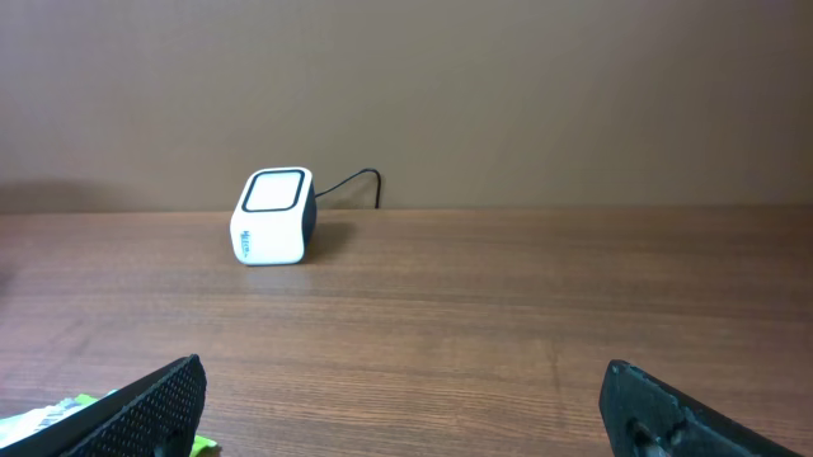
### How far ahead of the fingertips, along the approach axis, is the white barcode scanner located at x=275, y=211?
~0.385 m

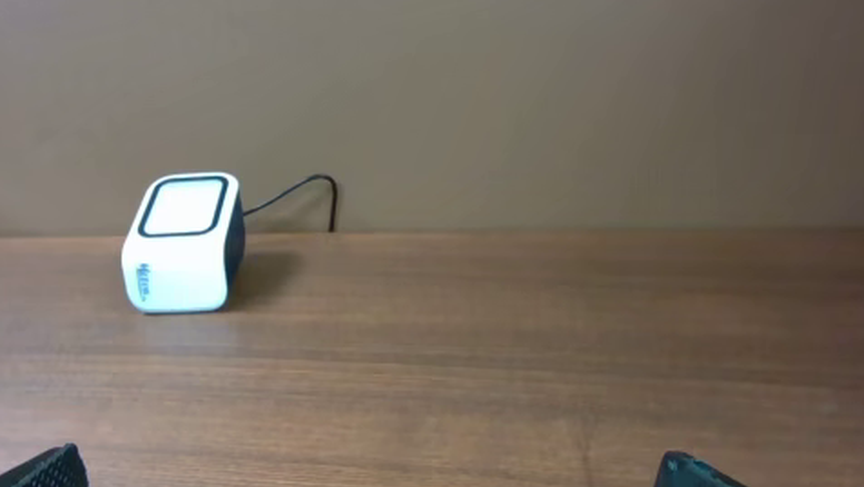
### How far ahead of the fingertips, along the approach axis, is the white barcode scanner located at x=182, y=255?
~0.370 m

